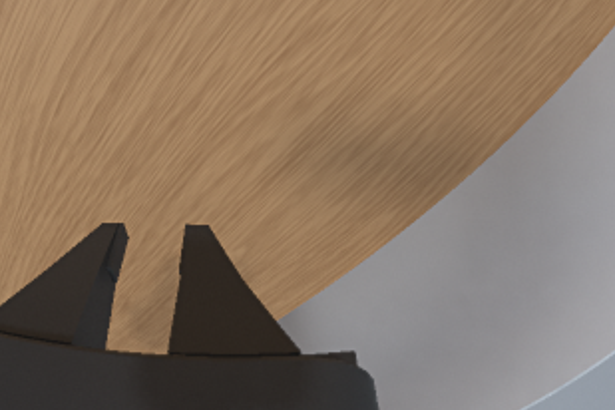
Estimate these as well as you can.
remaining gripper advance to the spot at (578, 2)	4.5 in.
the spot at (578, 2) offset left or right of the gripper	9.8 in right.
approach-axis distance from the jaw tips to the spot at (26, 60)	4.5 in.
the spot at (26, 60) lateral side vs the fingertips	Left.
